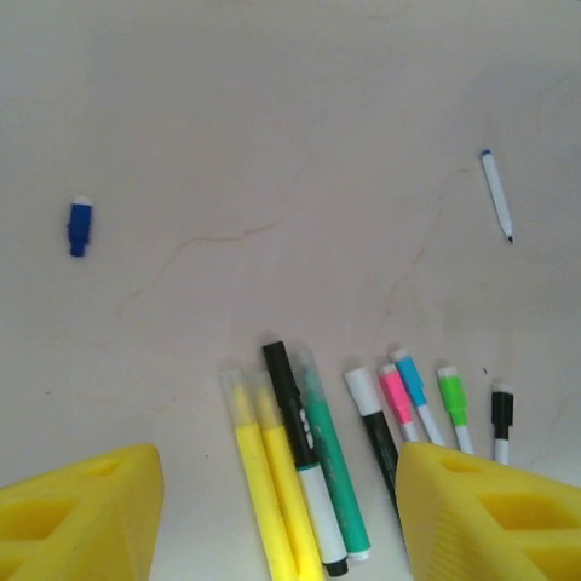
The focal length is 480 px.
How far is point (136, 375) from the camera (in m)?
0.295
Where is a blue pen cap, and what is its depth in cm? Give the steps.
Pixel: (414, 386)
Endpoints: (399, 350), (423, 405)
Size in the image = √((423 - 399)² + (405 - 350)²) = 60 px
Actual size ≈ 4.1 cm
Depth = focal length · actual size / size in the image = 480 · 4.1 / 60 = 32.8 cm
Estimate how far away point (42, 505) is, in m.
0.071
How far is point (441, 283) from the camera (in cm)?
37.9
